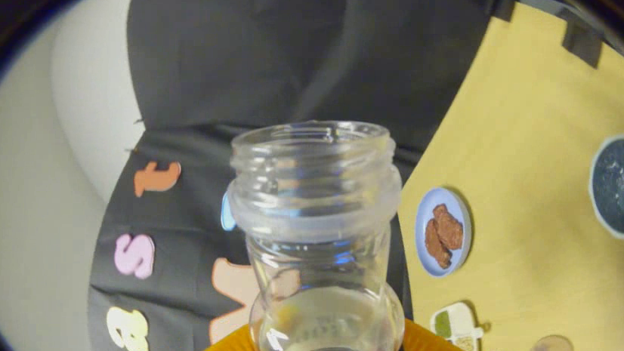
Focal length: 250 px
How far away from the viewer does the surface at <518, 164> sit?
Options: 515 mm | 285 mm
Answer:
285 mm
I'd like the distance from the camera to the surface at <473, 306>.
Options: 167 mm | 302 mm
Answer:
302 mm
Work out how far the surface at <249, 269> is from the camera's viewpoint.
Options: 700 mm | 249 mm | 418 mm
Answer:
700 mm
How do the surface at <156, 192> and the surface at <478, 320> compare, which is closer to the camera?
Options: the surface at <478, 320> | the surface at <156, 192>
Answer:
the surface at <478, 320>
